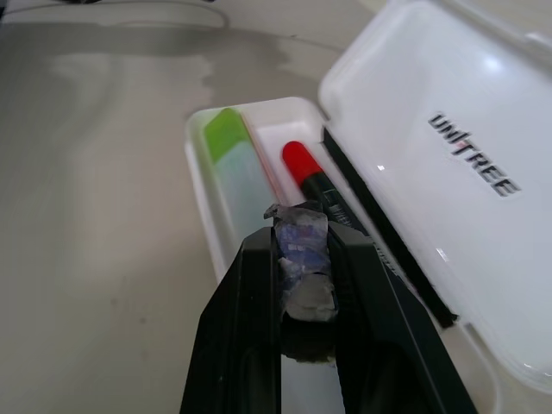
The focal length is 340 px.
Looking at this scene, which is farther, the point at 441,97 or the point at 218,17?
the point at 218,17

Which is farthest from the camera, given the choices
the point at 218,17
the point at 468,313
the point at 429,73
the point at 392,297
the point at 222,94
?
the point at 218,17

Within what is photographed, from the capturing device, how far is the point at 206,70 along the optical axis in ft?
0.930

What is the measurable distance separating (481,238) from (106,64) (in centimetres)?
30.3

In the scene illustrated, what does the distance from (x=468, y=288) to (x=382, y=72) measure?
12.5cm

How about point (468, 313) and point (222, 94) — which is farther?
point (222, 94)

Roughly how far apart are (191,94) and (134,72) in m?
0.060

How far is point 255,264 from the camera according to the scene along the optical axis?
0.238 ft

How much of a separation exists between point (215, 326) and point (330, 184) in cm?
13.1

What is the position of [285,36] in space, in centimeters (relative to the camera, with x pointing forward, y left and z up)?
(32.7, -1.4, 16.4)

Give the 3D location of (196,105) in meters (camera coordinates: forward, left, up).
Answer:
(0.254, 0.056, 0.075)

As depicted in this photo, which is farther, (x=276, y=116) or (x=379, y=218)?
(x=276, y=116)

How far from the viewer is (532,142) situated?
13.8 cm

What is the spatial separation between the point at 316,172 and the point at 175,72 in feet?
0.551

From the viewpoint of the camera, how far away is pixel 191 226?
185 mm

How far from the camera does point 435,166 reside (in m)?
0.166

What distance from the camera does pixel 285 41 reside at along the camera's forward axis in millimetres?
320

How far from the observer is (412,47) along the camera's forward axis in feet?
0.599

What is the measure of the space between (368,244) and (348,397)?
0.105 ft

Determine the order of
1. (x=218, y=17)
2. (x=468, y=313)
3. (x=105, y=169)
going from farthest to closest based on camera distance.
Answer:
1. (x=218, y=17)
2. (x=105, y=169)
3. (x=468, y=313)

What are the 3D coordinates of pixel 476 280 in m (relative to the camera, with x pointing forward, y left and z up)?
(0.146, -0.089, -0.032)

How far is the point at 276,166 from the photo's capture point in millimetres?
210

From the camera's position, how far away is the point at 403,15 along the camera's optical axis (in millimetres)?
189
